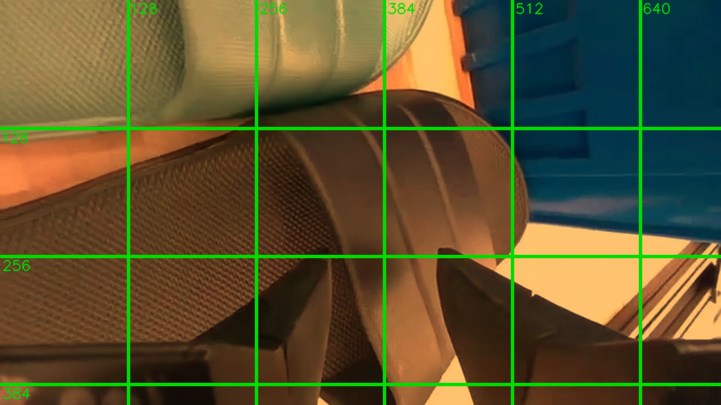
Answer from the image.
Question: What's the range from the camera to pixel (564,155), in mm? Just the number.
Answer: 178

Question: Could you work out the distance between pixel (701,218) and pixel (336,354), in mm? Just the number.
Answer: 157

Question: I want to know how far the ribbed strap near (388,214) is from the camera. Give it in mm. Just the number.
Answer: 115

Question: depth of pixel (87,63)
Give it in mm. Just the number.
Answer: 99

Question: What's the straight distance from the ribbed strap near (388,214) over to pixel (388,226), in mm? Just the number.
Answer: 4

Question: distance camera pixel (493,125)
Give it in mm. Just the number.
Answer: 208

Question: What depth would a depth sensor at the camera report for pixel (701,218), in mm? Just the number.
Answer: 148

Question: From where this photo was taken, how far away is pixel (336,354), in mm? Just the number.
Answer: 134

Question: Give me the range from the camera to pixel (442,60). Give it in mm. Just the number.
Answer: 206

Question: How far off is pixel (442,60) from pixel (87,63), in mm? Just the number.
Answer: 167

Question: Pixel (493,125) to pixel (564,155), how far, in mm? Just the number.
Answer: 43

